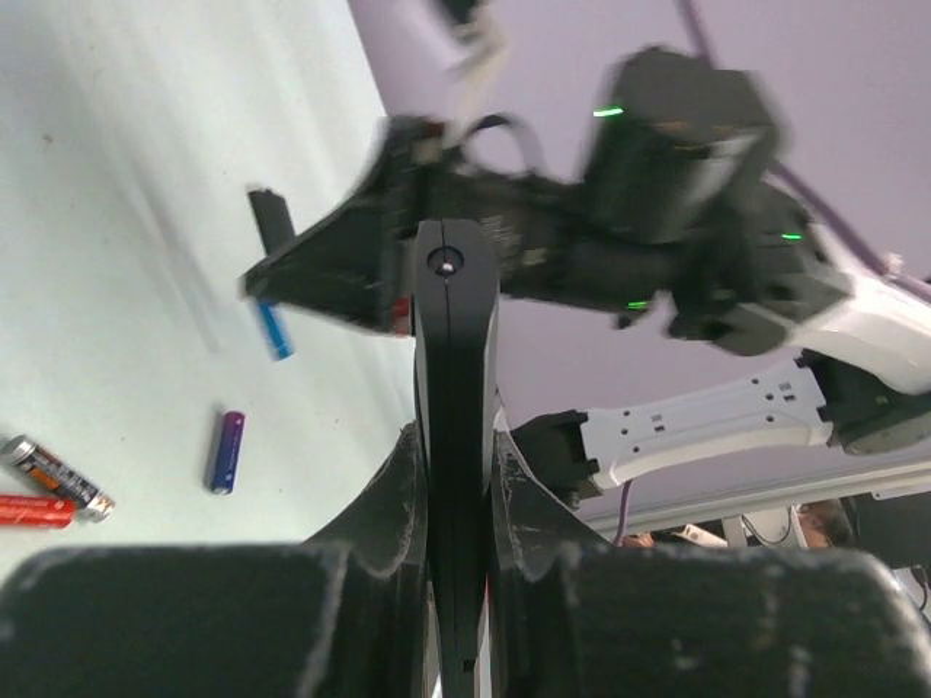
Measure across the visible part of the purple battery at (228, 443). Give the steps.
True size ~ 4.3 cm
Opposite edges: (219, 493), (235, 411)
Size in pixels = sqrt((235 - 219)**2 + (493 - 411)**2) = 84 px
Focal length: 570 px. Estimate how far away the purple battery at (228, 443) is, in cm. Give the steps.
Distance from the camera = focal length * true size / size in pixels = 570 * 4.3 / 84 = 29.2 cm
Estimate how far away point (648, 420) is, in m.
0.499
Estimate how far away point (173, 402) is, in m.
0.263
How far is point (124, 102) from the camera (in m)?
0.285
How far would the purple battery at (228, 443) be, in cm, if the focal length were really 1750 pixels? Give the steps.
Distance from the camera = focal length * true size / size in pixels = 1750 * 4.3 / 84 = 89.6 cm
